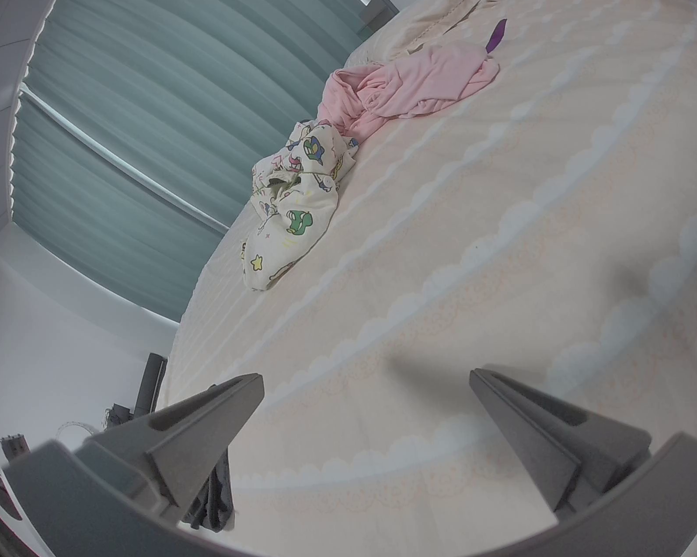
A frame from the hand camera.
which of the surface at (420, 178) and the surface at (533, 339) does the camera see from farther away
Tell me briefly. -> Looks like the surface at (420, 178).
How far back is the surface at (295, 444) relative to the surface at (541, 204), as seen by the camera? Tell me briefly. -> 61 millimeters behind.
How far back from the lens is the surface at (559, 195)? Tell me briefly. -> About 88 millimeters from the camera.
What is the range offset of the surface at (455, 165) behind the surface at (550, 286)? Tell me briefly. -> Something like 76 millimeters.
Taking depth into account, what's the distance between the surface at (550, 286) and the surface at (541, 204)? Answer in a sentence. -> I'd say 49 millimeters.
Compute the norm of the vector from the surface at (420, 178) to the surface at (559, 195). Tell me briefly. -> Looks like 117 millimeters.
